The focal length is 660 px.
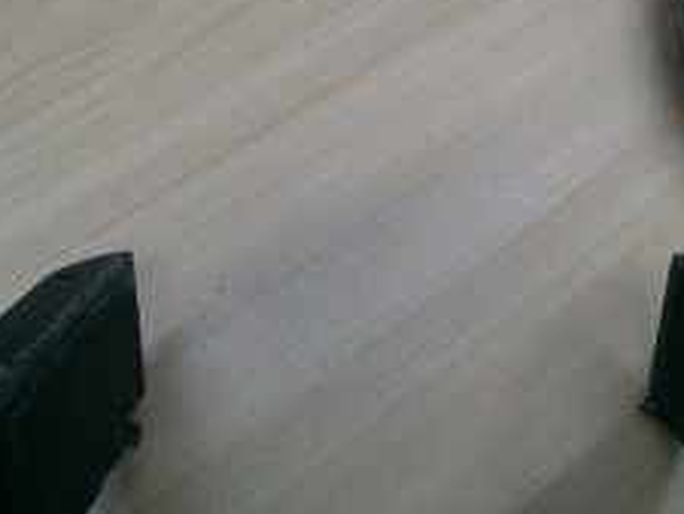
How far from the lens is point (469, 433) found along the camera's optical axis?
0.103 m

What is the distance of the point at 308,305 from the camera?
11.2 cm

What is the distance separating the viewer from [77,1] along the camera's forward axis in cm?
14.4

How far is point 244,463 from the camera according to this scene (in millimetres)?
100

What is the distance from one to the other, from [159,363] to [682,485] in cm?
8.2

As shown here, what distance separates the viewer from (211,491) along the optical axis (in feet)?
0.322

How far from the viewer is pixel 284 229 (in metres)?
0.118

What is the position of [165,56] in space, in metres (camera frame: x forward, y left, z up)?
(0.137, 0.037, 0.042)

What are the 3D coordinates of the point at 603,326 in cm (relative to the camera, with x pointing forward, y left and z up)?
(11.0, -4.4, -1.2)

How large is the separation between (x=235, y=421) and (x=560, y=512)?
0.166 ft

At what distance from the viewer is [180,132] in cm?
12.8

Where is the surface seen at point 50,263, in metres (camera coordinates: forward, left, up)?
(0.115, 0.051, -0.001)

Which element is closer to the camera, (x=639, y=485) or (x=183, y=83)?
(x=639, y=485)

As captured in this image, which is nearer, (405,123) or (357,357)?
(357,357)

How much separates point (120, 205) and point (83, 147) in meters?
0.016

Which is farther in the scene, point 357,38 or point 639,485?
point 357,38

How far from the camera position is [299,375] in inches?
4.18

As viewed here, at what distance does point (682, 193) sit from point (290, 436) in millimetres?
84

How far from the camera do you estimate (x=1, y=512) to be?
0.203 feet

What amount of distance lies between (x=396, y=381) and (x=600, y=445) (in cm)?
3.3

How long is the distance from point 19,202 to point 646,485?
11.6 cm
